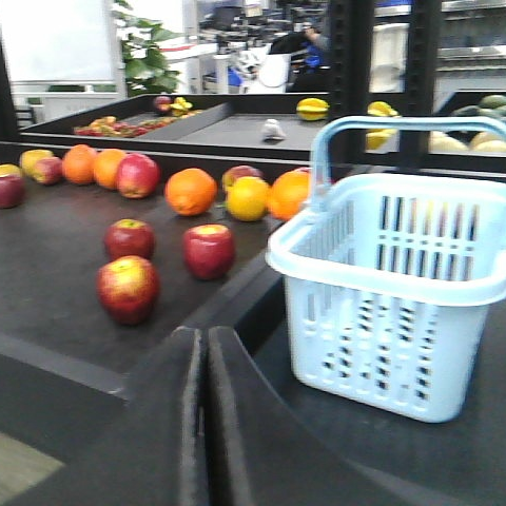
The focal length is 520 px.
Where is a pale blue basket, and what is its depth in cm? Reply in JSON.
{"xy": [401, 286], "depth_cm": 40.4}
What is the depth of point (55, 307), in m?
0.724
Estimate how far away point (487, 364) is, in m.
0.540
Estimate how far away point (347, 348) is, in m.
0.484
